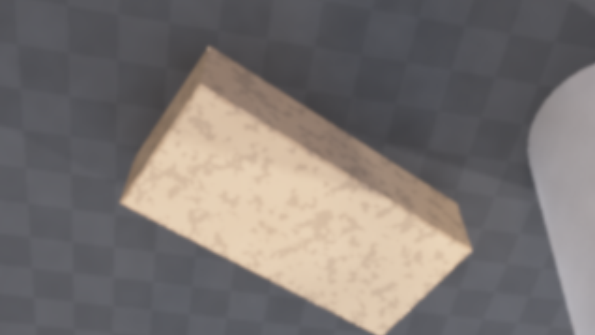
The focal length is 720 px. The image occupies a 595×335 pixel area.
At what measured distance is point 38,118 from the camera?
22.3 cm

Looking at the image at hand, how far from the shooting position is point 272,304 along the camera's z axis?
263 millimetres

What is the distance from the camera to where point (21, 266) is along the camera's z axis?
25.3 centimetres

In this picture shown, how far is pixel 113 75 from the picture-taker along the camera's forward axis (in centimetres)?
21.5

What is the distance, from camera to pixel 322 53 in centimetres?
21.2

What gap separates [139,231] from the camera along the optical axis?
0.803 feet

